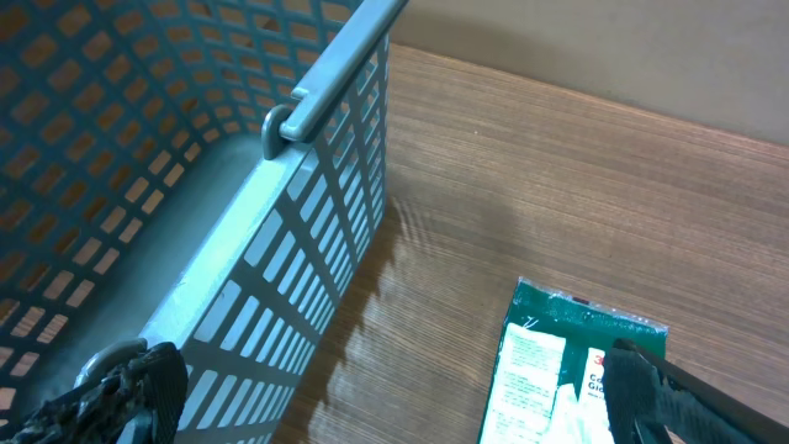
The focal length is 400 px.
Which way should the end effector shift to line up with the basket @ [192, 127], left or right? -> For the basket @ [192, 127], it's left.
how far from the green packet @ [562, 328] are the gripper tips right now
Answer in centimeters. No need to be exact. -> It measures 31 cm.
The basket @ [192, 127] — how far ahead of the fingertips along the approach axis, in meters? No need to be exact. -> 0.37 m in the pointing direction.
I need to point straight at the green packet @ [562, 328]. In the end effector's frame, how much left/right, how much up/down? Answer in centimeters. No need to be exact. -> It's 15 cm right and 17 cm down.
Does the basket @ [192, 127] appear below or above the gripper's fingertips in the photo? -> The basket @ [192, 127] appears above the gripper's fingertips in the photo.
